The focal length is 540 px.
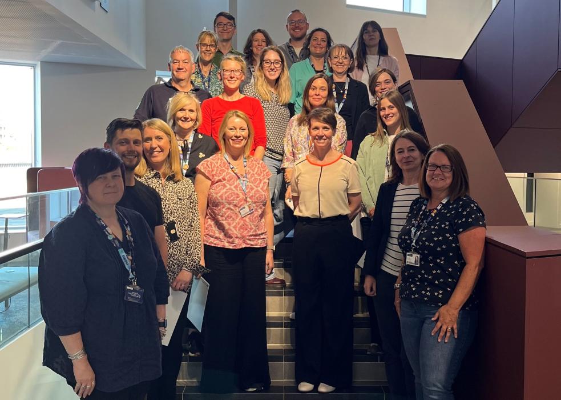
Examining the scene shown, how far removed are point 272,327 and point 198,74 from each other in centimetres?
219

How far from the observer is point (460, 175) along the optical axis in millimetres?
2408

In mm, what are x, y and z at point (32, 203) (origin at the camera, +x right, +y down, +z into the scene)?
(-1460, 18, 3156)

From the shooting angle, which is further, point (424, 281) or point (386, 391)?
point (386, 391)

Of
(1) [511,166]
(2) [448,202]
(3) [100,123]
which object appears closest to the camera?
(2) [448,202]

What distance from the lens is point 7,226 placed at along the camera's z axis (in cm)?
310

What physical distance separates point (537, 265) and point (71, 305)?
5.82 ft

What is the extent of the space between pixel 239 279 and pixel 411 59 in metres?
6.11

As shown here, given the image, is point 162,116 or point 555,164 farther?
point 555,164

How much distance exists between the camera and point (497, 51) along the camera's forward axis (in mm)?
6371

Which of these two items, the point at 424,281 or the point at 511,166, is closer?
the point at 424,281

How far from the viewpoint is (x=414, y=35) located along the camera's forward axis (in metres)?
10.1

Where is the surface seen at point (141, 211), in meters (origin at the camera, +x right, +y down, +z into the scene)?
(-0.56, 0.04, 2.16)

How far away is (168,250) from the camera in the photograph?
248 centimetres

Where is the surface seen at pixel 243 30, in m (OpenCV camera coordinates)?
(-0.62, -2.88, 9.10)

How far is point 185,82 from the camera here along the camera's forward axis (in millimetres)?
3744

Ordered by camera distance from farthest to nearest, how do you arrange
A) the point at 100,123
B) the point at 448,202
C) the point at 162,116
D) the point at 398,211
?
the point at 100,123, the point at 162,116, the point at 398,211, the point at 448,202

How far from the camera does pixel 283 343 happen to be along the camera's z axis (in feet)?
12.0

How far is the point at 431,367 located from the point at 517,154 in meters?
4.91

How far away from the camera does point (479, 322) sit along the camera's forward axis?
2.55 meters

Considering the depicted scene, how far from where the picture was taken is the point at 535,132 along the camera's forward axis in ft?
20.4

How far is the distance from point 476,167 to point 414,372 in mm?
1391

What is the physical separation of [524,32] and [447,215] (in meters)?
4.21
